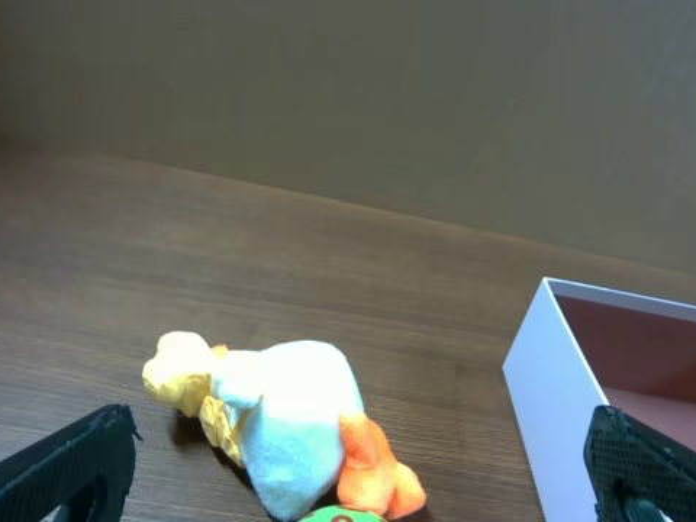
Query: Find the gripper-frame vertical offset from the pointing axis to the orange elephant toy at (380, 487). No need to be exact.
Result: down by 5 in
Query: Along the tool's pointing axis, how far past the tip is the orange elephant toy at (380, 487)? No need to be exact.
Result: around 4 in
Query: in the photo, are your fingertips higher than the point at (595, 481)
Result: yes
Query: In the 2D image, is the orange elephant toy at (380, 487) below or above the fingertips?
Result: below
